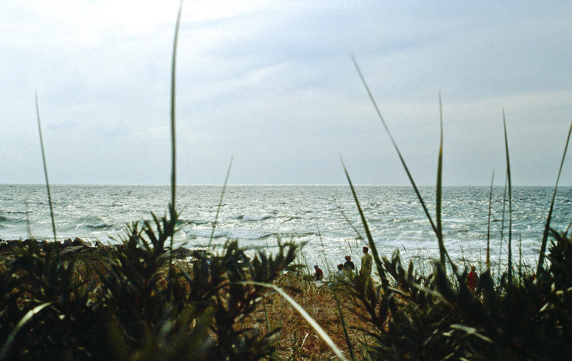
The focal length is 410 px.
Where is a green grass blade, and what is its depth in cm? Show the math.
Location: (396, 148)
Endpoints: (352, 55), (437, 235)
Apparent size = sqrt((437 - 352)^2 + (235 - 55)^2) = 199 px
Real size: about 32.5 cm
Depth = focal length * real size / apparent size = 410 * 32.5 / 199 = 67.0 cm
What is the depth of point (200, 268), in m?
0.665
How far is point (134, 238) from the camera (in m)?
0.713
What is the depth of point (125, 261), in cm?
69.5
